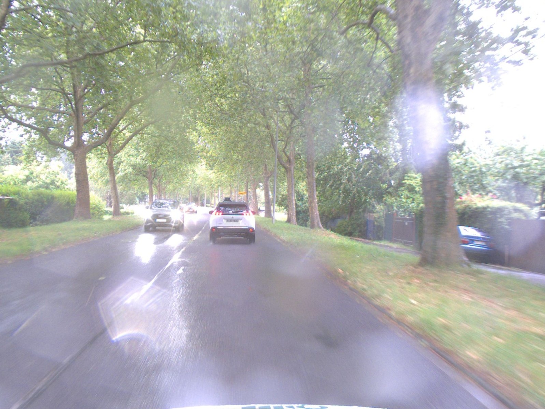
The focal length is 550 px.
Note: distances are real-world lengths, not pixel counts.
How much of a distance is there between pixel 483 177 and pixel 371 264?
17.5 m

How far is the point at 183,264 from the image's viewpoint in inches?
511

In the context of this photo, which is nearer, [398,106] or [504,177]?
[398,106]

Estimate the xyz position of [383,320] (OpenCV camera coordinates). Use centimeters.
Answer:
(145, 145, 727)

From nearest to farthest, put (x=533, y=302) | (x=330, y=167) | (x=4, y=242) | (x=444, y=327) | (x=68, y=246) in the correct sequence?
1. (x=444, y=327)
2. (x=533, y=302)
3. (x=4, y=242)
4. (x=68, y=246)
5. (x=330, y=167)

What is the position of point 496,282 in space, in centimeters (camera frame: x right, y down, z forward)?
(431, 143, 1072)

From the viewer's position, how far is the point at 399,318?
7316 millimetres

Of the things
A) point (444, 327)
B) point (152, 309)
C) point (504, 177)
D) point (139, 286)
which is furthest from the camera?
point (504, 177)

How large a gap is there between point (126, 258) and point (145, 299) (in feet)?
18.9

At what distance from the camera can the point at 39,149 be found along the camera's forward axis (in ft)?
138

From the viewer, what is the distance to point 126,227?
28.2 m

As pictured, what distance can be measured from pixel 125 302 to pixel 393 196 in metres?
32.6

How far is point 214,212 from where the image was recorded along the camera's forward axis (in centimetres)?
2055

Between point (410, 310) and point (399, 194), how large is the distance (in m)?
34.3

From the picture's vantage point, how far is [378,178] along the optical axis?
49723mm

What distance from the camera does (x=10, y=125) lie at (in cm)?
3721

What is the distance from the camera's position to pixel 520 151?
28.4 m

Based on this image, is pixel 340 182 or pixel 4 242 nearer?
pixel 4 242

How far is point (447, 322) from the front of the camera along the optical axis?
6.41 m

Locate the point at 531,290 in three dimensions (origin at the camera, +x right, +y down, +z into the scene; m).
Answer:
(4.63, 1.46, 9.99)

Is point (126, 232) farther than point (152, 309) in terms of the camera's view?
Yes

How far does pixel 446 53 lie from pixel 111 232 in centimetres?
1909

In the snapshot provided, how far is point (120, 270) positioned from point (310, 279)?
4108 mm
